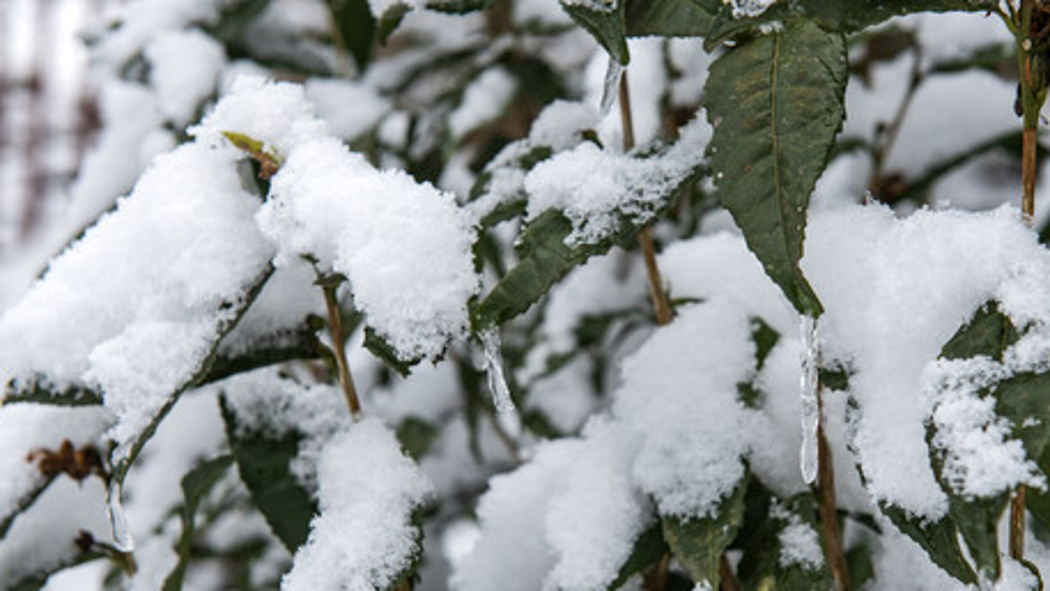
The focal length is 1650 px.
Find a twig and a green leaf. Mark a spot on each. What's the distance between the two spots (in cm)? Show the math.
Twig: pixel (832, 520), depth ~ 44.3 cm
Green leaf: pixel (777, 141), depth ~ 37.7 cm
Difference in the image plane ~ 9.3 cm
Depth difference = 44.3 - 37.7 = 6.6 cm
Straight-line distance = sqrt(difference in the image plane**2 + depth difference**2) = sqrt(9.3**2 + 6.6**2) = 11.4 cm
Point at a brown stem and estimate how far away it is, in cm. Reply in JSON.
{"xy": [646, 233], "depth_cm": 47.2}
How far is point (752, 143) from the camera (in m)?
0.380
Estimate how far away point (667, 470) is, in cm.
44.6
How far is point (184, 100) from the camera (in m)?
0.623
